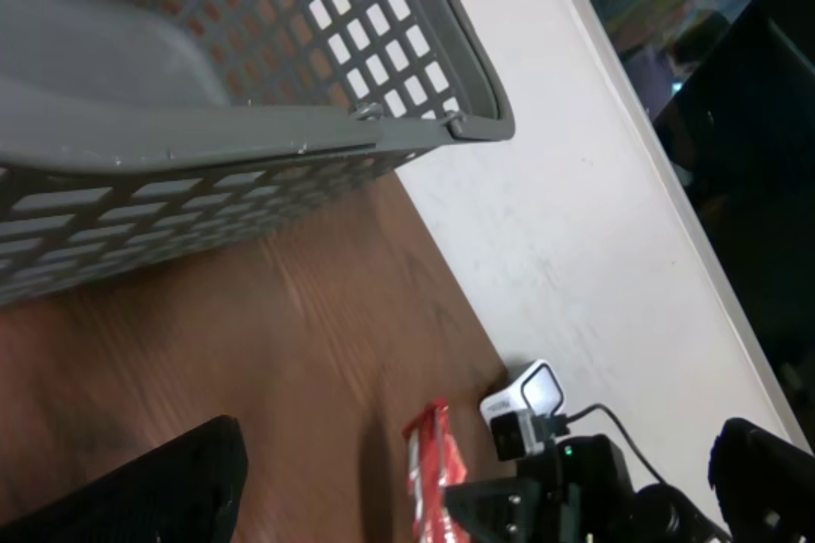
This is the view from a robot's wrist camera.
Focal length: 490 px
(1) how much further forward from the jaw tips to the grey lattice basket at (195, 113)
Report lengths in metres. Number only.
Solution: 0.054
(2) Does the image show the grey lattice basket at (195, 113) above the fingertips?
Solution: yes
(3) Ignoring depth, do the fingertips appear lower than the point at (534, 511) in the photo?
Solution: no
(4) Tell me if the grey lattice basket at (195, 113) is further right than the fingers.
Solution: no
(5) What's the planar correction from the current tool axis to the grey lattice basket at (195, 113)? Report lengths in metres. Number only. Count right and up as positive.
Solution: -0.069, 0.054
